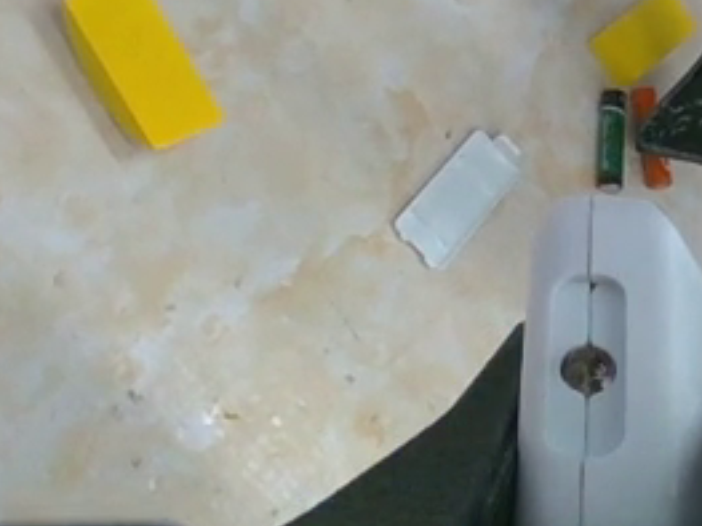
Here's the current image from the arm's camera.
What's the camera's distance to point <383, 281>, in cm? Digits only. 40.6
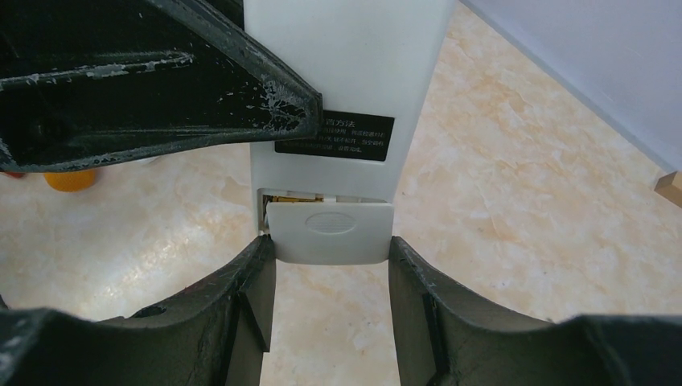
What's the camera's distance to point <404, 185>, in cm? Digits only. 42.6
